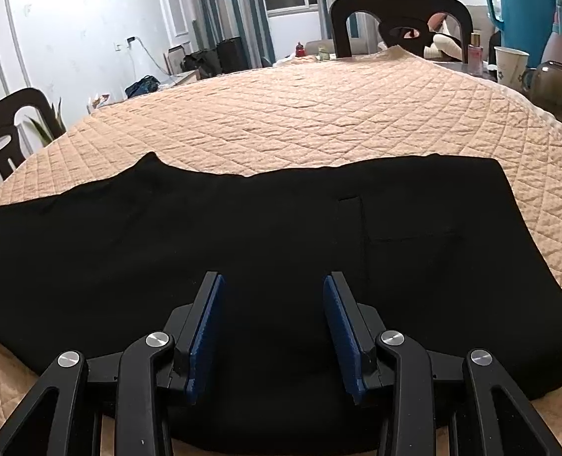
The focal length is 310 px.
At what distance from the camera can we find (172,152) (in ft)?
1.143

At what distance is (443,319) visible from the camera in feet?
0.388

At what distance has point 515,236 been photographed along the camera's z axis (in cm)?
13.9

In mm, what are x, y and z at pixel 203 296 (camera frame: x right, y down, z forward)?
(-27, 25, 105)

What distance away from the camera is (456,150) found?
0.814ft

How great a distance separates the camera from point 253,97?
0.473m

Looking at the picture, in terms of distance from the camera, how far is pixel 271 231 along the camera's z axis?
0.590ft

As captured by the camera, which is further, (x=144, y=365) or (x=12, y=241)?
(x=12, y=241)

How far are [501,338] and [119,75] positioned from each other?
111.58 inches

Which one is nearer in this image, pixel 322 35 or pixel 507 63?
pixel 507 63

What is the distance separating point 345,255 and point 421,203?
0.062 metres

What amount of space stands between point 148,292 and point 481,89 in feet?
1.534

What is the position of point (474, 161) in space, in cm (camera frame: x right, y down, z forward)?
(13.9, -4.5, 18.3)

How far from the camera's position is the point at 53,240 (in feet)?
0.738

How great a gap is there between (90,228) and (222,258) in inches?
5.84

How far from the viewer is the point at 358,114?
0.344 meters

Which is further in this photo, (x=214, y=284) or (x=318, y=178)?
(x=318, y=178)

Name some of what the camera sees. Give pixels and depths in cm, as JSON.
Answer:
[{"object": "tabletop", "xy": [324, 119], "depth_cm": 34.5}, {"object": "pants", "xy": [275, 258], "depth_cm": 16.1}]
